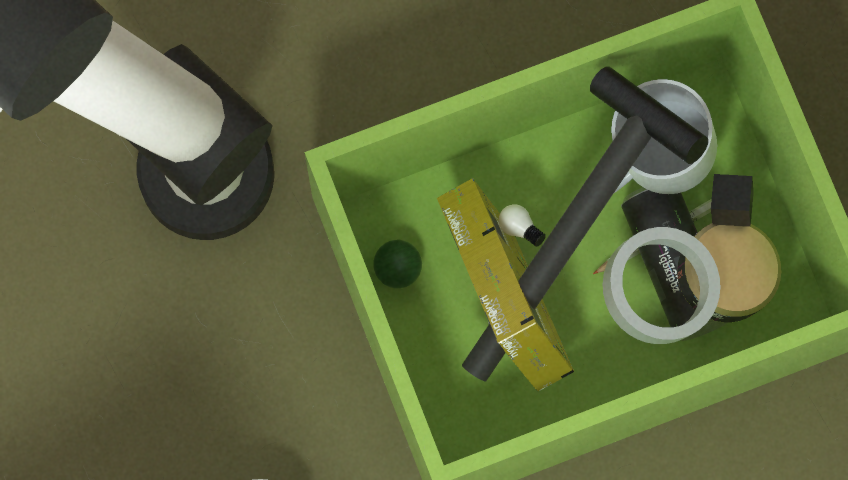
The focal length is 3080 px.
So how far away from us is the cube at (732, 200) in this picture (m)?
Around 2.60 m.
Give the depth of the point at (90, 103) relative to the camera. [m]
Around 2.15 m.
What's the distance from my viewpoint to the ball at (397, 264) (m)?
Around 2.67 m.
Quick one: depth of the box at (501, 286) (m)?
Around 2.57 m.
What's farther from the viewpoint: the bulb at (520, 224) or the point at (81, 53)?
The bulb at (520, 224).
